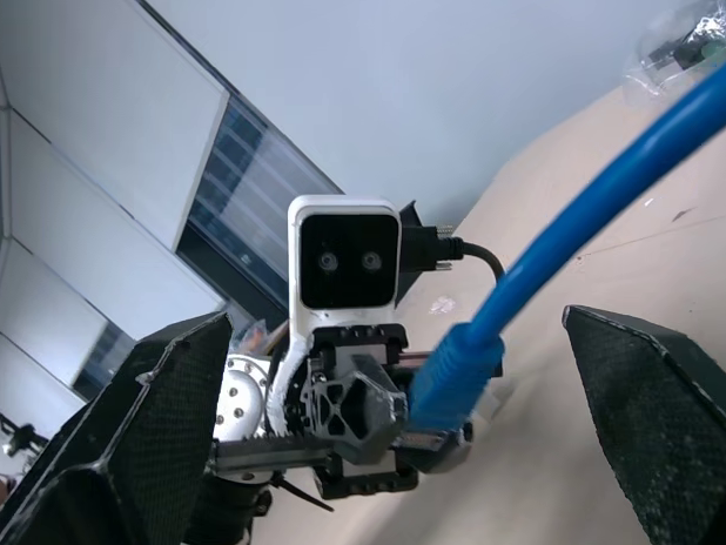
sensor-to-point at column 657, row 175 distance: 62 mm
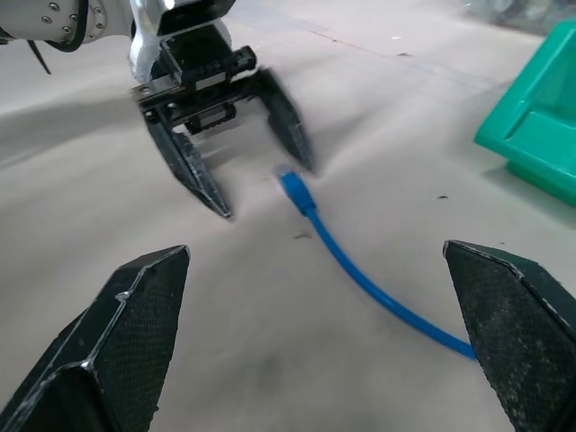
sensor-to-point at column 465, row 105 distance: 263 mm
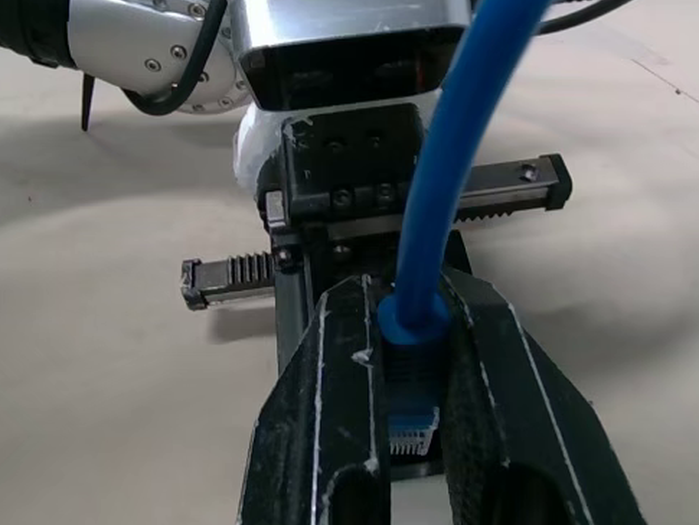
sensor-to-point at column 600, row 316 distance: 175 mm
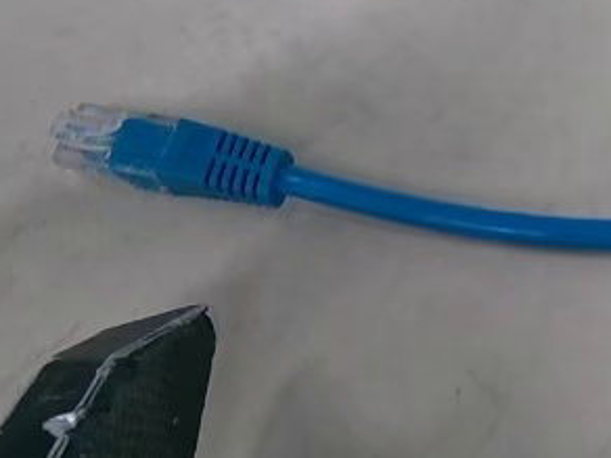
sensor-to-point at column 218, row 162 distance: 138 mm
